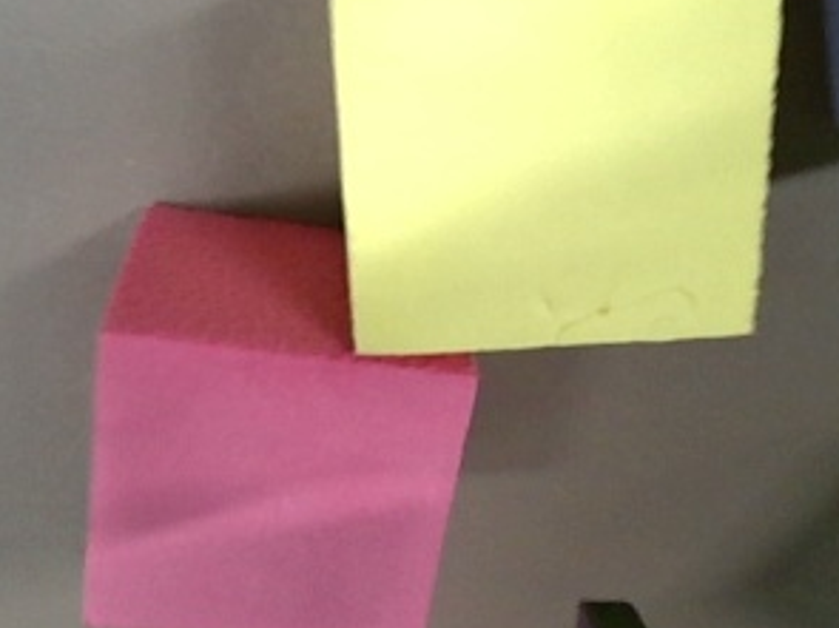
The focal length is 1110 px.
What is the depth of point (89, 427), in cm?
24.3
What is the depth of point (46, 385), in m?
0.239
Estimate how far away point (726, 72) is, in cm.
15.6
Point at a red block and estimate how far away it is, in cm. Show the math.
Position in the image: (271, 456)
Edges: (96, 413), (461, 454)
Size in the image = √((461 − 96)² + (454 − 413)²) = 367 px
Real size ≈ 5.9 cm
Distance = focal length × real size ÷ size in the image = 1110 × 5.9 ÷ 367 = 17.8 cm
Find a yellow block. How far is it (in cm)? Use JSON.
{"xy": [556, 129], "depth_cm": 15.9}
